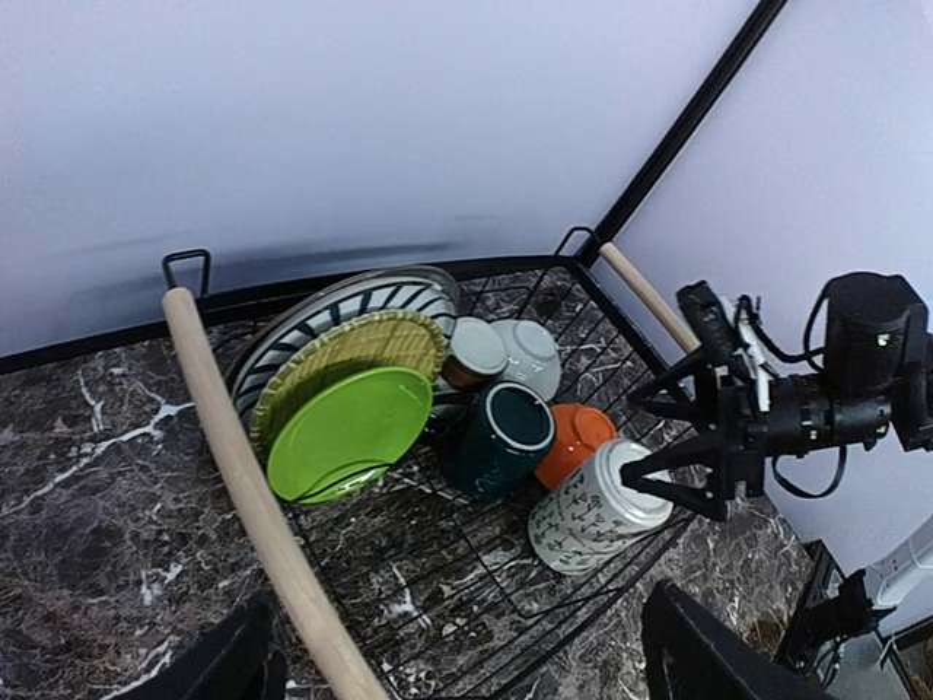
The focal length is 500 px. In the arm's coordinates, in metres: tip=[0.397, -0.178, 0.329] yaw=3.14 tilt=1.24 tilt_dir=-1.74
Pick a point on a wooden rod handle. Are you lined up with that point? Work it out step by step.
Wooden rod handle: at (302, 597)
Spot straight below the gripper: (344, 675)
Offset right in the picture ~ -0.020 m
Offset up in the picture ~ 0.030 m
Picture right, in the arm's axes = (cos(yaw), sin(yaw)) = (cos(3.14), sin(3.14)) = (-1.000, 0.002)
Picture up, in the arm's axes = (-sin(yaw), cos(yaw)) = (-0.002, -1.000)
Move = offset right * picture right + offset up * picture up = -0.020 * (-1.000, 0.002) + 0.030 * (-0.002, -1.000) = (0.020, -0.030) m
New position = tip + move = (0.397, -0.178) + (0.020, -0.030) = (0.417, -0.208) m
Distance to move = sqrt(0.020**2 + (-0.030)**2) = 0.036 m
Lined up (within 0.02 m)? 0.036 >= 0.02, so no
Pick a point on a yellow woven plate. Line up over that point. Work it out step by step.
Yellow woven plate: at (381, 339)
Spot straight below the gripper: (344, 675)
Offset right in the picture ~ 0.013 m
Offset up in the picture ~ 0.246 m
Picture right, in the arm's axes = (cos(yaw), sin(yaw)) = (cos(3.14), sin(3.14)) = (-1.000, 0.002)
Picture up, in the arm's axes = (-sin(yaw), cos(yaw)) = (-0.002, -1.000)
Move = offset right * picture right + offset up * picture up = 0.013 * (-1.000, 0.002) + 0.246 * (-0.002, -1.000) = (-0.013, -0.246) m
New position = tip + move = (0.397, -0.178) + (-0.013, -0.246) = (0.384, -0.424) m
Distance to move = sqrt((-0.013)**2 + (-0.246)**2) = 0.246 m
Lined up to begin with (within 0.02 m)? 0.246 >= 0.02, so no
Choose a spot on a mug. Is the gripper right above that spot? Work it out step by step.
Mug: at (510, 433)
Spot straight below the gripper: (344, 675)
Offset right in the picture ~ 0.140 m
Offset up in the picture ~ 0.217 m
Picture right, in the arm's axes = (cos(yaw), sin(yaw)) = (cos(3.14), sin(3.14)) = (-1.000, 0.002)
Picture up, in the arm's axes = (-sin(yaw), cos(yaw)) = (-0.002, -1.000)
Move = offset right * picture right + offset up * picture up = 0.140 * (-1.000, 0.002) + 0.217 * (-0.002, -1.000) = (-0.140, -0.217) m
New position = tip + move = (0.397, -0.178) + (-0.140, -0.217) = (0.257, -0.395) m
Distance to move = sqrt((-0.140)**2 + (-0.217)**2) = 0.258 m
Lined up (within 0.02 m)? 0.258 >= 0.02, so no
